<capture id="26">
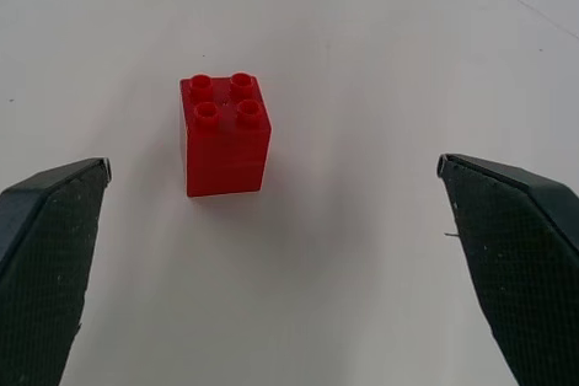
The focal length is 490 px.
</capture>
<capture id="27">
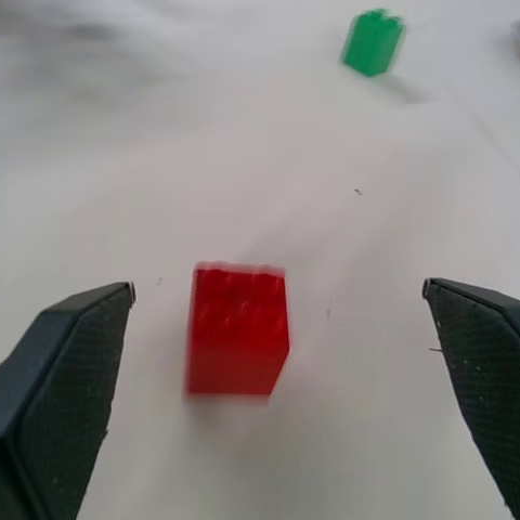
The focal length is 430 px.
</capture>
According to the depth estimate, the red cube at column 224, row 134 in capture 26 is 17 centimeters from the camera.
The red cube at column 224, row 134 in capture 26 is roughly 3 centimeters across.
